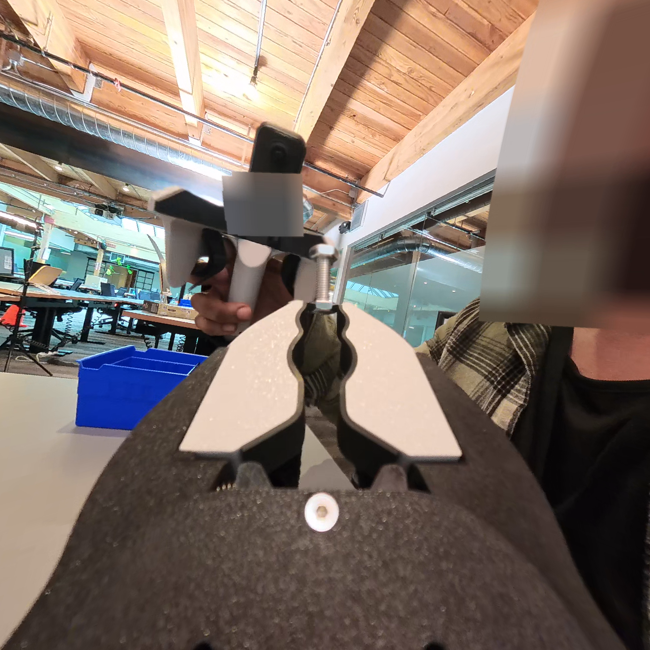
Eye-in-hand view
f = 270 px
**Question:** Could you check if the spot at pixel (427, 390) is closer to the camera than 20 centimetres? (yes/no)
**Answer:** Yes.

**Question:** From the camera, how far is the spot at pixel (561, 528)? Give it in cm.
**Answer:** 21.4

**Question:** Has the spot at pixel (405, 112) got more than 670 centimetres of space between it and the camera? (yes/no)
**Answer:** No.

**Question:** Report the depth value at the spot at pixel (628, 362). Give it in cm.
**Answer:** 21.9

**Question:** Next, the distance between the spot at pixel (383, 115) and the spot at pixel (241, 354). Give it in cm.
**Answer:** 374.2

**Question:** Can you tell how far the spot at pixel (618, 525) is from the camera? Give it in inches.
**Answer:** 7.4

